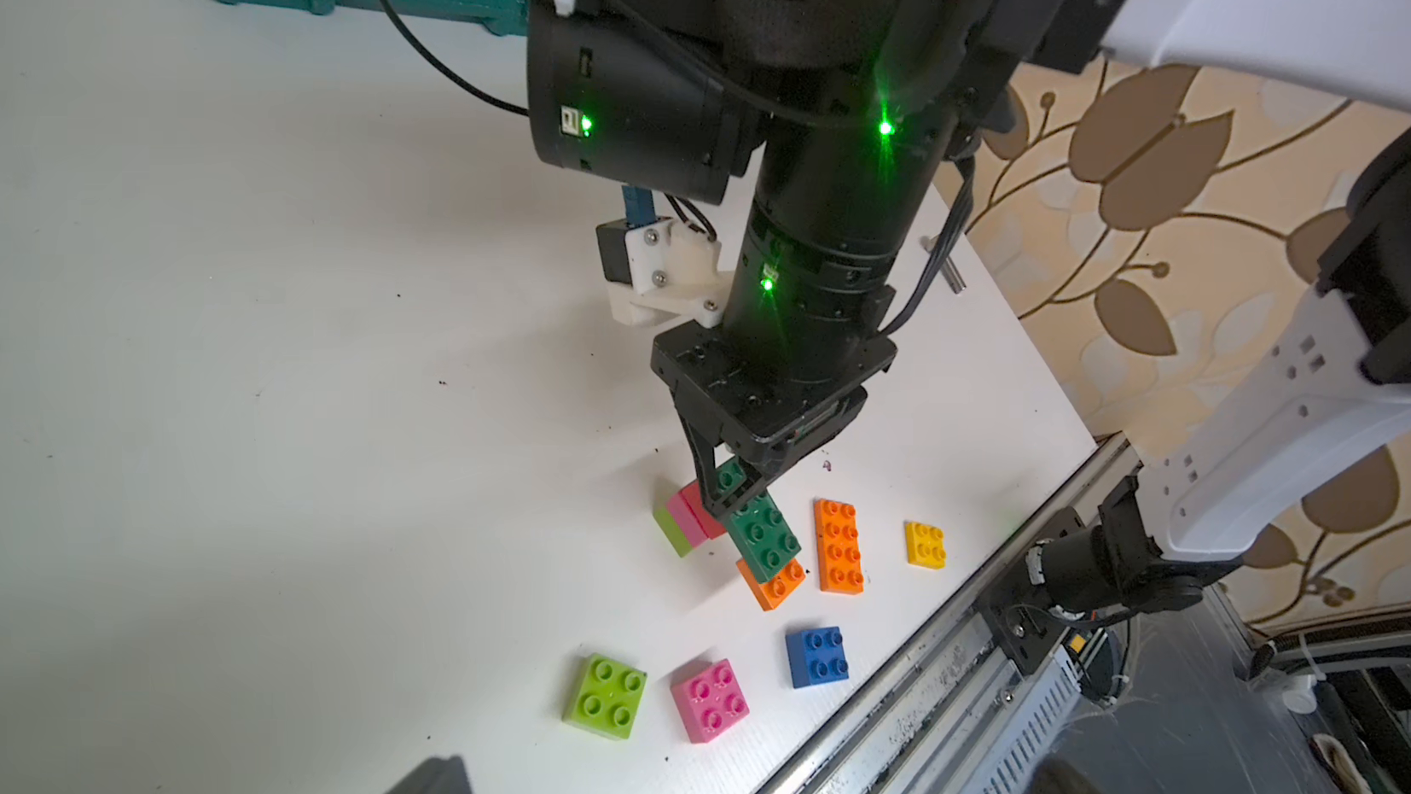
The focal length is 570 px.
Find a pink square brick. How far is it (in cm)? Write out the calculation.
Pixel: (707, 695)
Edge pixels: (681, 715), (740, 690)
Span in the image = √((740 - 681)² + (715 - 690)²) = 64 px
Actual span ≈ 3.5 cm
Depth = focal length · actual span / span in the image = 570 · 3.5 / 64 = 31.2 cm
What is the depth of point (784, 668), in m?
0.363
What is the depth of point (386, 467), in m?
0.294
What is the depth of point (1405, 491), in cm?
55.2
